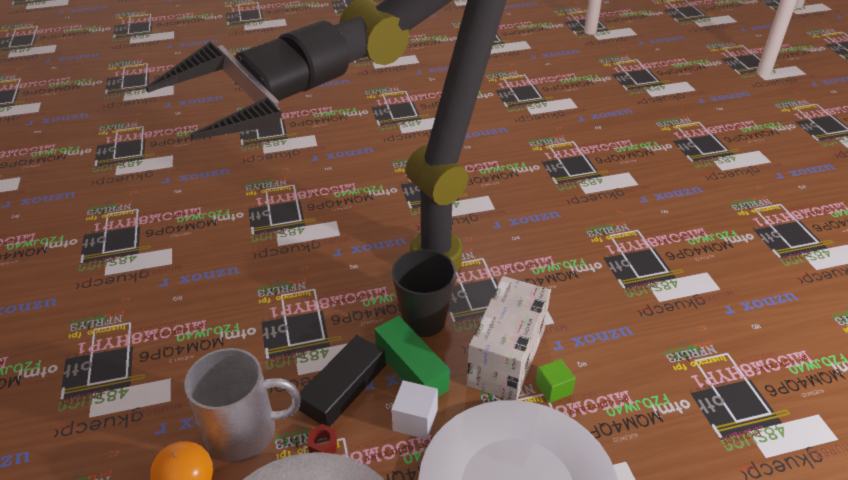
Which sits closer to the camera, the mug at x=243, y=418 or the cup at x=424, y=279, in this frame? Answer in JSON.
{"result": "mug"}
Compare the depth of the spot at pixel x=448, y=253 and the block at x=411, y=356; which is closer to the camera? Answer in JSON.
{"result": "block at x=411, y=356"}
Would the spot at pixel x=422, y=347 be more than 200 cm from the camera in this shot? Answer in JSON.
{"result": false}
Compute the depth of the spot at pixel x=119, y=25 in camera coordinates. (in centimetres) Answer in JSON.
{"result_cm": 167.8}
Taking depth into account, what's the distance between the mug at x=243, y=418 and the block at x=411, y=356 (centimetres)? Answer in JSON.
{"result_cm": 21.6}
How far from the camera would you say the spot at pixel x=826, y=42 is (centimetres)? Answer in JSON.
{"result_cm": 159.4}
